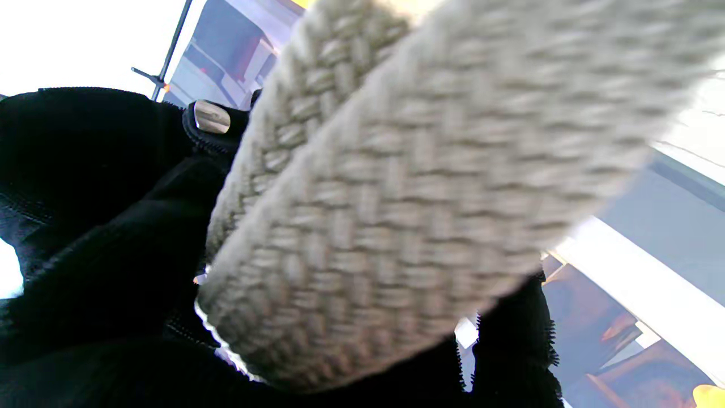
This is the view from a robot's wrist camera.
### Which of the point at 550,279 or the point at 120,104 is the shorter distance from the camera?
The point at 120,104.

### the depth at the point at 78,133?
Approximately 5.0 inches.

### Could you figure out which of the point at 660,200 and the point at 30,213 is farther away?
The point at 660,200.

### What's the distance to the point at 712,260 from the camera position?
Approximately 10.7 inches.

